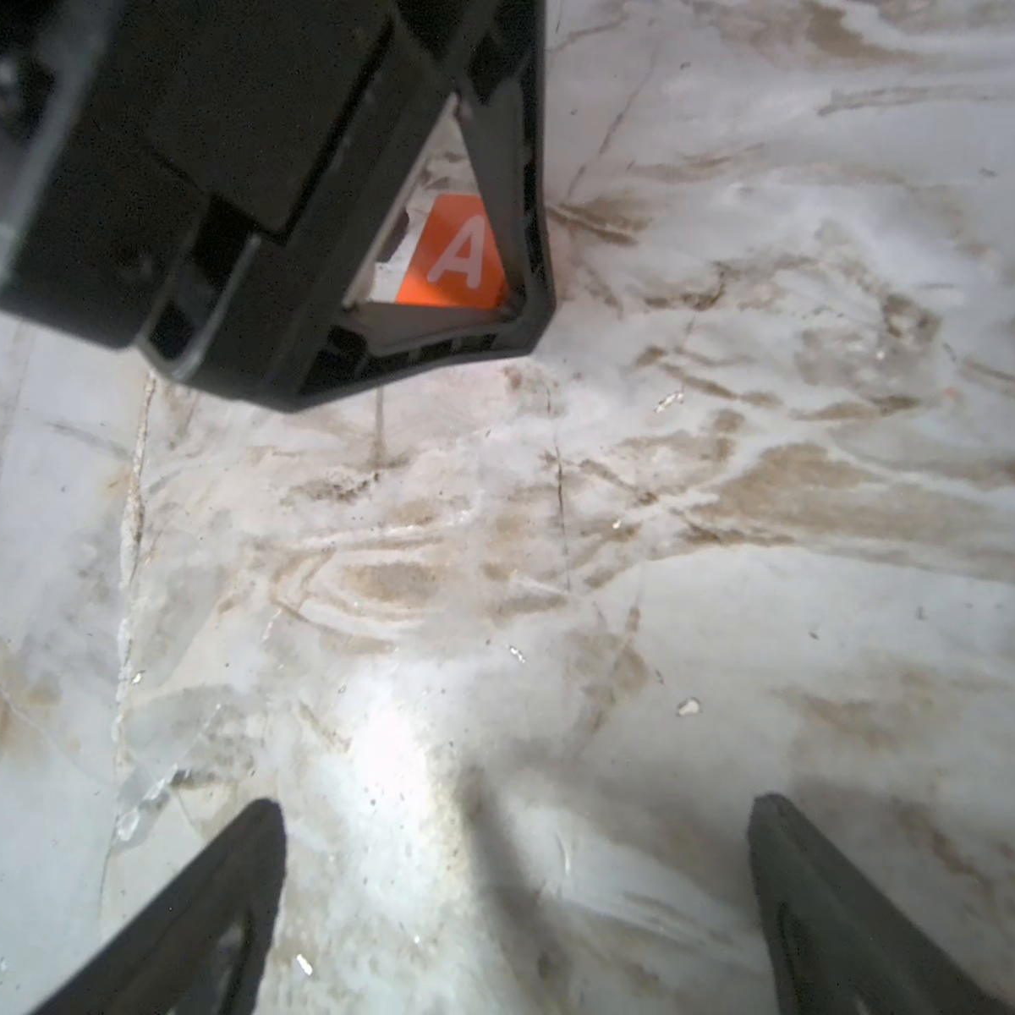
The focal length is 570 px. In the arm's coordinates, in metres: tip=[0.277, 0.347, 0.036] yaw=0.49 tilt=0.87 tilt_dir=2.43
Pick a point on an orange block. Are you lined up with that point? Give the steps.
Orange block: pixel (454, 272)
Where the gripper would land if it went straight down: (561, 812)
Error right in the picture ~ -0.024 m
Error up in the picture ~ 0.121 m
Picture right, in the arm's axes = (cos(yaw), sin(yaw)) = (cos(0.49), sin(0.49)) = (0.882, 0.471)
Picture up, in the arm's axes = (-sin(yaw), cos(yaw)) = (-0.471, 0.882)
Move = error right * picture right + error up * picture up = -0.024 * (0.882, 0.471) + 0.121 * (-0.471, 0.882) = (-0.078, 0.095) m
Target = tip + move = (0.277, 0.347) + (-0.078, 0.095) = (0.199, 0.442) m
Length of the move = sqrt((-0.078)**2 + 0.095**2) = 0.123 m
Lined up (within 0.02 m)? 0.123 >= 0.02, so no
